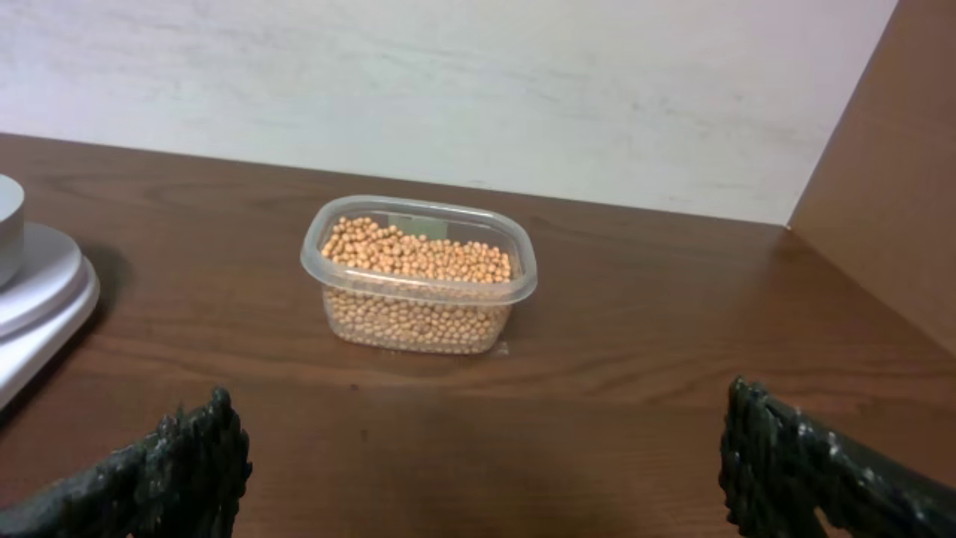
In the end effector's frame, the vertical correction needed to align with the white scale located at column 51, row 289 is 0.063 m down.
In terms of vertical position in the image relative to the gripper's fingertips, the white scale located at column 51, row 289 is further up.
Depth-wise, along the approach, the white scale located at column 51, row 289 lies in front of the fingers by 0.186 m.
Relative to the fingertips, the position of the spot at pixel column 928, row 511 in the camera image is lower.
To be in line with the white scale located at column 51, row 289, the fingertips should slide 0.258 m to the left.
